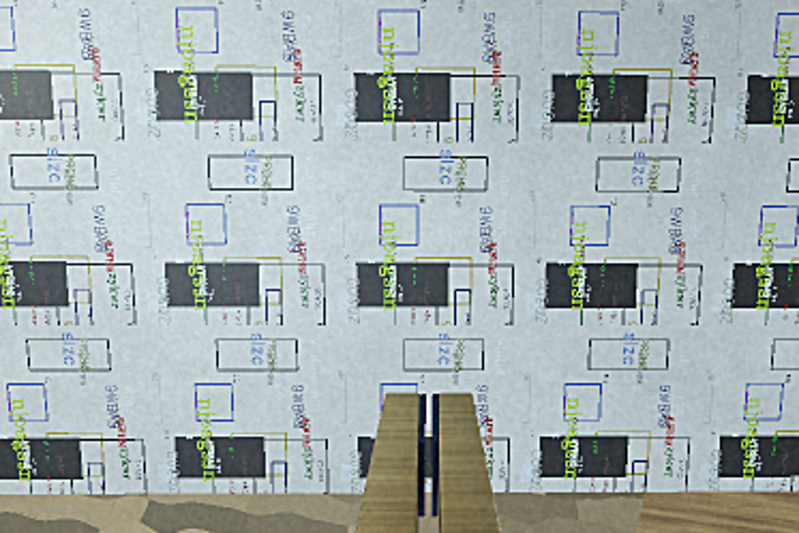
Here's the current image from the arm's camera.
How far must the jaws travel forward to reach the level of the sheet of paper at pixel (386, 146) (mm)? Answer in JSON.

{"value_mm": 129}

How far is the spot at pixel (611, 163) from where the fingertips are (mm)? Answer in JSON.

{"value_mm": 142}

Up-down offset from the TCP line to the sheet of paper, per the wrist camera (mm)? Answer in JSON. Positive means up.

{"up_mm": 22}

